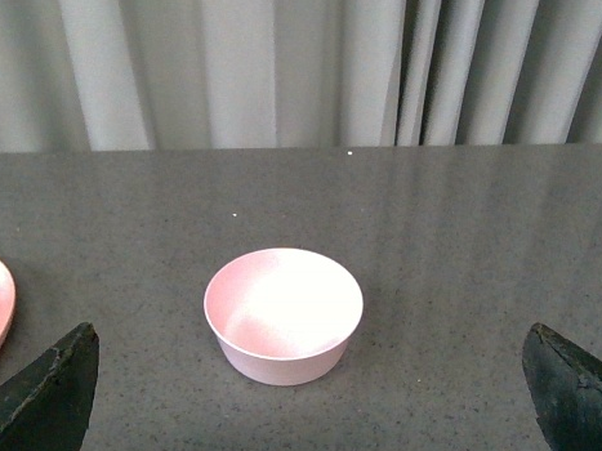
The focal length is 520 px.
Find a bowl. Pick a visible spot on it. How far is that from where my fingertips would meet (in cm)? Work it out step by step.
Where the fingertips would meet: at (308, 337), depth ≈ 10.0 cm
Bowl: at (284, 307), depth ≈ 45.1 cm
Ahead = object depth − fingertip depth = 45.1 − 10.0 = 35.1 cm
Right of the fingertips ≈ 0.6 cm
Down from the fingertips ≈ 5.2 cm
Distance = √(ahead² + right² + down²) = √(35.1² + 0.6² + 5.2²) = 35.5 cm
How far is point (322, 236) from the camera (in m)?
0.549
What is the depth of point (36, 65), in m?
0.702
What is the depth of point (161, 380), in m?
0.384
